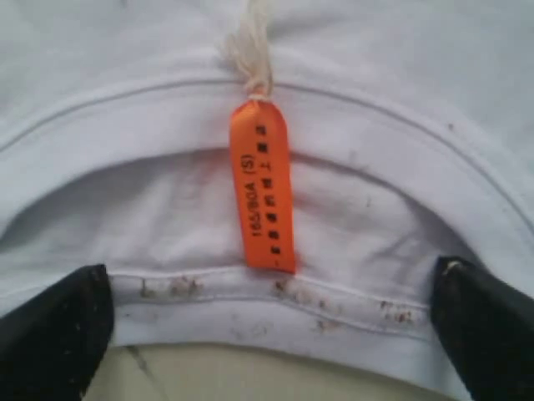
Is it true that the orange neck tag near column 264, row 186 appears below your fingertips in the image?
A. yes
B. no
B.
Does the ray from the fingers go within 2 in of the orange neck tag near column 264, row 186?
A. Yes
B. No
A.
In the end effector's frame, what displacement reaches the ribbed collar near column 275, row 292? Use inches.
right: 0.1 in, down: 0.1 in, forward: 0.1 in
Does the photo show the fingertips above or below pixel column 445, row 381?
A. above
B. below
A.
